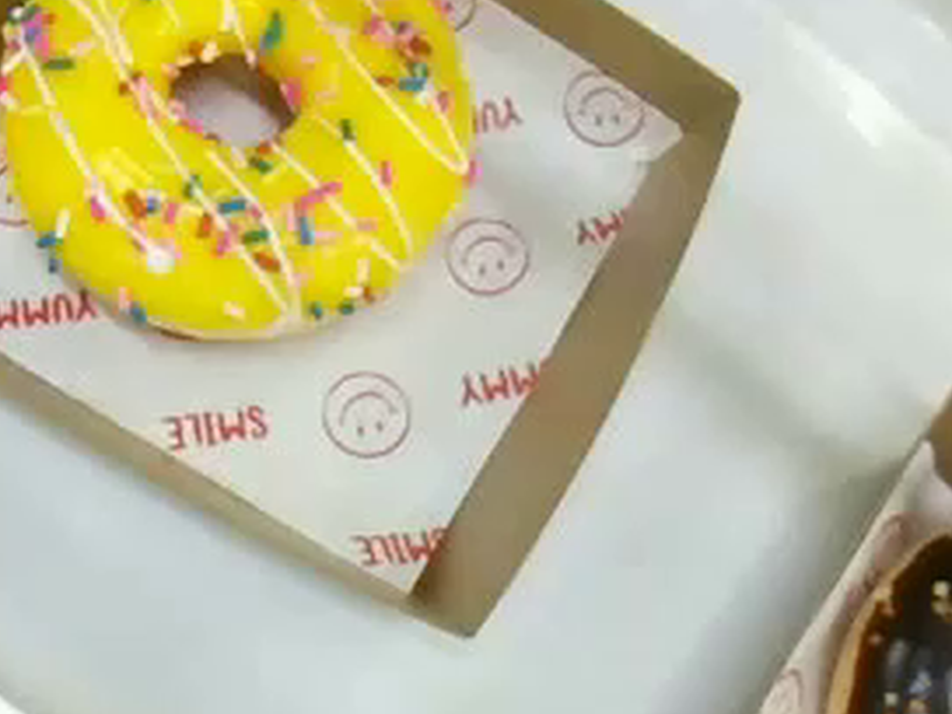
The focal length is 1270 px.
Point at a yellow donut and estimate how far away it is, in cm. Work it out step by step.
Location: (211, 236)
Opposite edges: (16, 178), (456, 49)
Size in pixels = √((456 − 16)² + (178 − 49)²) = 459 px
Actual size ≈ 8.7 cm
Depth = focal length × actual size / size in pixels = 1270 × 8.7 / 459 = 24.1 cm
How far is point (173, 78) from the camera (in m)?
0.237
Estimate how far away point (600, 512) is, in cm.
25.7
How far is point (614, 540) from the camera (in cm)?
25.6
